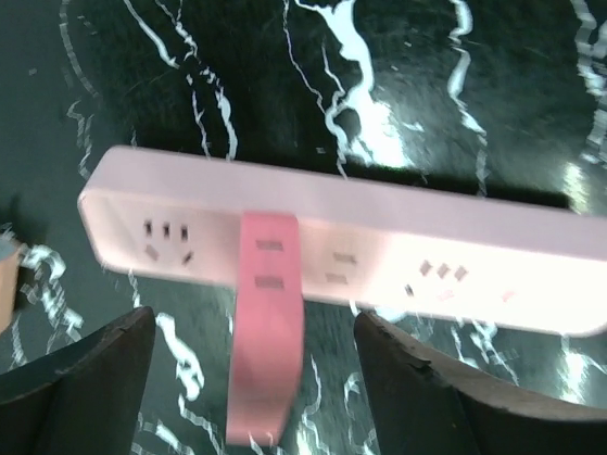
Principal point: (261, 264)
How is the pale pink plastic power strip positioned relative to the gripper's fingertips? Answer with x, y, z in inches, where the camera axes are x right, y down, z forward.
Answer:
(2.9, -0.9, -0.3)
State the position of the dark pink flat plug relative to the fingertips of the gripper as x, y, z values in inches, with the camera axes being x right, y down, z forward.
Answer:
(0.1, -0.2, -1.9)
